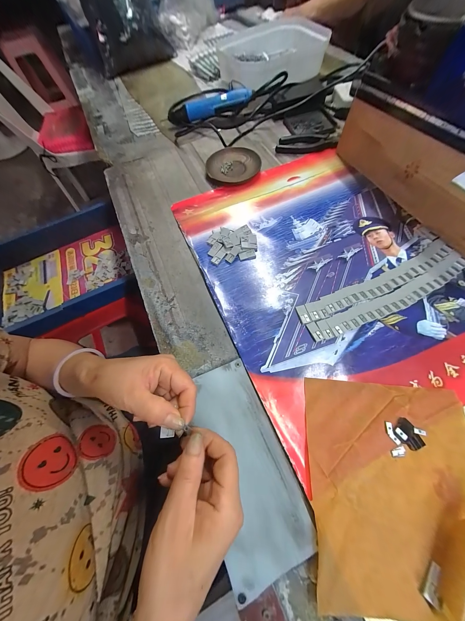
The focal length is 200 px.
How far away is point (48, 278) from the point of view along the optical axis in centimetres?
56.0

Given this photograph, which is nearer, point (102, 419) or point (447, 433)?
point (447, 433)

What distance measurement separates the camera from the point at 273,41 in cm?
59.2

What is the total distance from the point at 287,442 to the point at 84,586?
8.79 inches

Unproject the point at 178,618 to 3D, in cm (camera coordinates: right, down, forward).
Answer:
(-3.4, 19.5, 12.5)

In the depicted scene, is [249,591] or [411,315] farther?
[411,315]

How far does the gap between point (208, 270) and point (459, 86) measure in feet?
1.241

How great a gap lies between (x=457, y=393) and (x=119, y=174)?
71.8 centimetres

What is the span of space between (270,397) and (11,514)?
255 millimetres

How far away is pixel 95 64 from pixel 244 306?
1.104 meters

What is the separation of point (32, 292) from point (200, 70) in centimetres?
85.7

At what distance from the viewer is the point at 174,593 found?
127 mm

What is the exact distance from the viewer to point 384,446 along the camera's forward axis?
22.4cm

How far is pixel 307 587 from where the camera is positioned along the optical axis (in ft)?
0.609

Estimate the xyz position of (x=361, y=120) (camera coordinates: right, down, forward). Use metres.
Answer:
(0.238, -0.350, 0.365)

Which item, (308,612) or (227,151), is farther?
(227,151)

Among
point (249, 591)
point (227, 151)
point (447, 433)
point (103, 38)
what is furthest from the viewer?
point (103, 38)

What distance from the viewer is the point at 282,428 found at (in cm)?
23.5

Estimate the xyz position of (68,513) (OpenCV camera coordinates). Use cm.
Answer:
(-15.5, 19.2, 18.7)

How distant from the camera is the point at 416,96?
0.908ft

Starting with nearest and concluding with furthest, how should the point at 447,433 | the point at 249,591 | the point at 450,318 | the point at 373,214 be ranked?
1. the point at 249,591
2. the point at 447,433
3. the point at 450,318
4. the point at 373,214

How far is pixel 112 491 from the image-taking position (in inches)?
9.35

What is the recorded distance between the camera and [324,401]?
0.800ft
